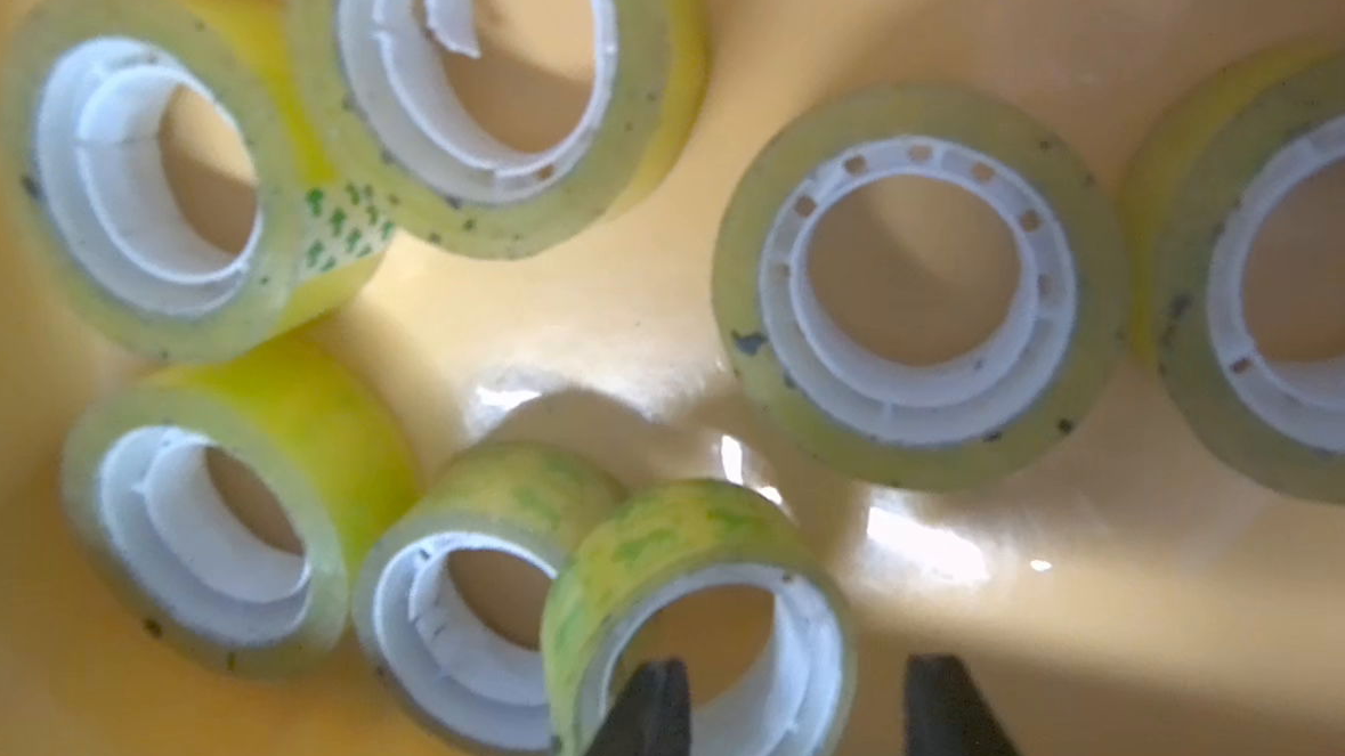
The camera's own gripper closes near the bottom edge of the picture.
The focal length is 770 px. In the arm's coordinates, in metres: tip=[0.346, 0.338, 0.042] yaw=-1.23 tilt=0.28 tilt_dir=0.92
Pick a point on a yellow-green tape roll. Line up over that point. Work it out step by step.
Yellow-green tape roll: pixel (242, 602)
Going straight down, the gripper lands at: (777, 734)
Gap right in the picture ~ -0.084 m
Gap up in the picture ~ 0.001 m
Picture right, in the arm's axes = (cos(yaw), sin(yaw)) = (cos(-1.23), sin(-1.23)) = (0.334, -0.942)
Picture up, in the arm's axes = (-sin(yaw), cos(yaw)) = (0.942, 0.334)
Move = gap right * picture right + gap up * picture up = -0.084 * (0.334, -0.942) + 0.001 * (0.942, 0.334) = (-0.027, 0.079) m
Goal = tip + move = (0.346, 0.338) + (-0.027, 0.079) = (0.319, 0.417) m
Distance to move = sqrt((-0.027)**2 + 0.079**2) = 0.083 m
Lined up already (within 0.02 m)? 0.083 >= 0.02, so no
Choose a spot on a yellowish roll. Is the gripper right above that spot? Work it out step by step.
Yellowish roll: pixel (121, 41)
Going straight down, the gripper lands at: (777, 734)
Gap right in the picture ~ -0.083 m
Gap up in the picture ~ 0.078 m
Picture right, in the arm's axes = (cos(yaw), sin(yaw)) = (cos(-1.23), sin(-1.23)) = (0.334, -0.942)
Picture up, in the arm's axes = (-sin(yaw), cos(yaw)) = (0.942, 0.334)
Move = gap right * picture right + gap up * picture up = -0.083 * (0.334, -0.942) + 0.078 * (0.942, 0.334) = (0.046, 0.104) m
Goal = tip + move = (0.346, 0.338) + (0.046, 0.104) = (0.392, 0.442) m
Distance to move = sqrt(0.046**2 + 0.104**2) = 0.114 m
Lined up (within 0.02 m)? 0.114 >= 0.02, so no
